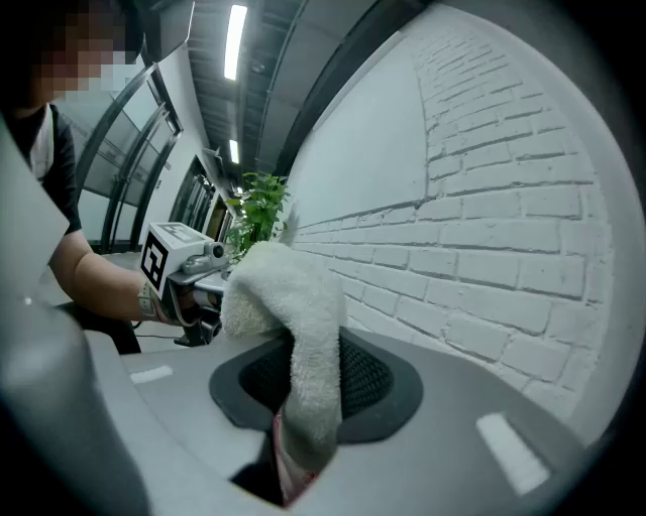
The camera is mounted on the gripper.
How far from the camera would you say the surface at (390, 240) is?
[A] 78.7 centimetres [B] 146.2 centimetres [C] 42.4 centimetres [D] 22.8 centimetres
C
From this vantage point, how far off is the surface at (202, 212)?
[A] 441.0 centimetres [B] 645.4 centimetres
A
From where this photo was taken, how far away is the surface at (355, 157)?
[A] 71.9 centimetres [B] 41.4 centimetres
A
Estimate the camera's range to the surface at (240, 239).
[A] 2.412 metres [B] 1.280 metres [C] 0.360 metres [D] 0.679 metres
B
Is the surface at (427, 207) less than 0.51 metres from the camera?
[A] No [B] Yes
B
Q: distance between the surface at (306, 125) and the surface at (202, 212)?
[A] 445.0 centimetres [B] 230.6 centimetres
A
